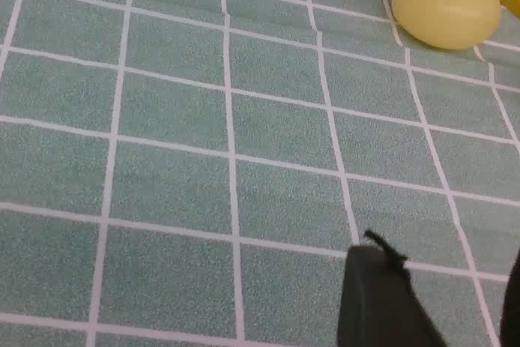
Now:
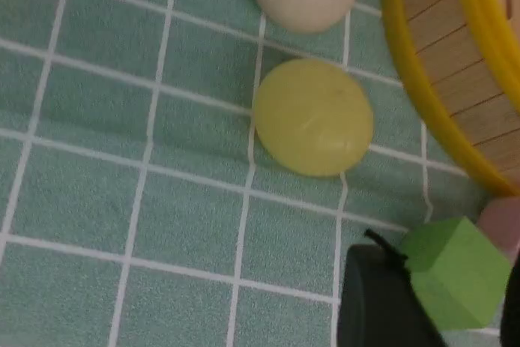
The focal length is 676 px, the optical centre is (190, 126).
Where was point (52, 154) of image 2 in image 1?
[246, 40]
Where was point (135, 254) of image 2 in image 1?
[334, 105]
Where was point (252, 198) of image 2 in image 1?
[414, 72]
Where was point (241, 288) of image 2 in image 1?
[432, 131]
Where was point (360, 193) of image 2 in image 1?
[505, 69]
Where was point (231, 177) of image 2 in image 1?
[392, 57]
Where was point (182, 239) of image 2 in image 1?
[369, 96]
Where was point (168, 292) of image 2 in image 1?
[371, 130]
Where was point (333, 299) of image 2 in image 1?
[514, 141]
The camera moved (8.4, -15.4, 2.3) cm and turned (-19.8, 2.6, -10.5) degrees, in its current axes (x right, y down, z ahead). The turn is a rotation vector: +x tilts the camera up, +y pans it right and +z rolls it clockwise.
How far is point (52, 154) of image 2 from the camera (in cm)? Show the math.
Same point in image 1: (246, 40)
Lens distortion: small
Without the rotation = (246, 40) rotated by (19.8, -2.6, 10.5) degrees = (259, -206)
Disparity in y = -206 - 154 = -360 px
Pixels from centre = -206 - 126 = -332 px
Depth = (focal length · move down - pixels from centre · move ahead) / disparity = (676 · (-15.4) - (-332) · 2.3) / (-360) = (-10410.4 - (-763.6)) / (-360) = -9646.8 / (-360) = 26.8 cm
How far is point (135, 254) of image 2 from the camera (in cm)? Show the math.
Same point in image 1: (334, 105)
Lens distortion: small
Without the rotation = (334, 105) rotated by (19.8, -2.6, 10.5) degrees = (334, -112)
Disparity in y = -112 - 254 = -366 px
Pixels from centre = -112 - 126 = -238 px
Depth = (focal length · move down - pixels from centre · move ahead) / disparity = (676 · (-15.4) - (-238) · 2.3) / (-366) = (-10410.4 - (-547.4)) / (-366) = -9863 / (-366) = 26.9 cm
